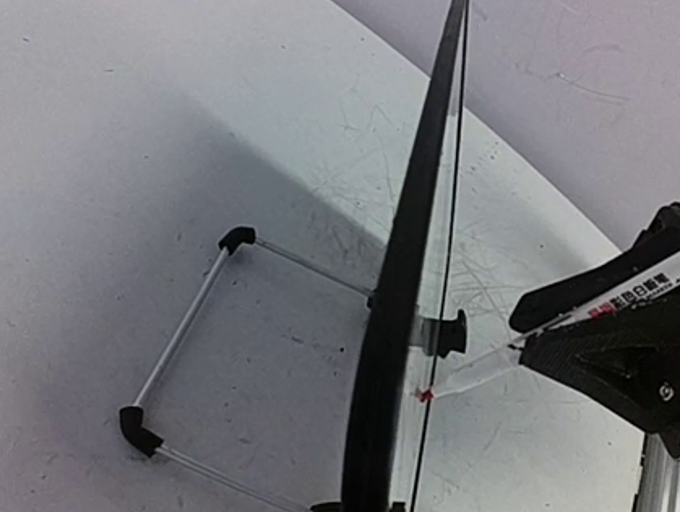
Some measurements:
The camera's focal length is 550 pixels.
**Question:** If you measured straight from point (598,44) to point (666,106) with a ruler, what would you get? Give it in metres.
**Answer:** About 0.114 metres

**Question:** What's the distance from my viewpoint to point (598,44)? Give it in metres.
**Answer:** About 0.596 metres

**Question:** Distance of point (129,402) from camera < 0.51 metres? Answer yes or no.
**Answer:** Yes

